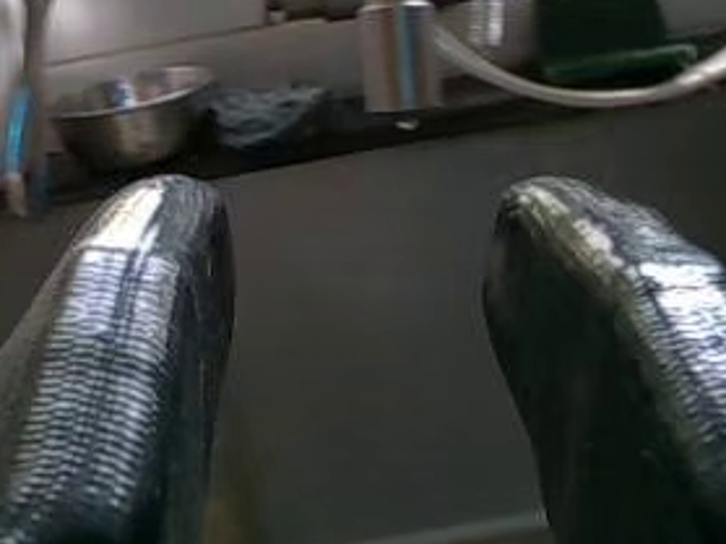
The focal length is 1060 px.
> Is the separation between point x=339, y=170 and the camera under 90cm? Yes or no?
yes
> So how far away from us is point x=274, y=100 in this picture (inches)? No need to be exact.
approx. 19in
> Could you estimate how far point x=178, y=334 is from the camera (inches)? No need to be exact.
approx. 3in
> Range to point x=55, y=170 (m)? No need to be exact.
approx. 0.49m
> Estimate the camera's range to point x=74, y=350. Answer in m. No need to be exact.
approx. 0.07m
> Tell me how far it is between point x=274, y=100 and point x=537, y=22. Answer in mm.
approx. 143mm
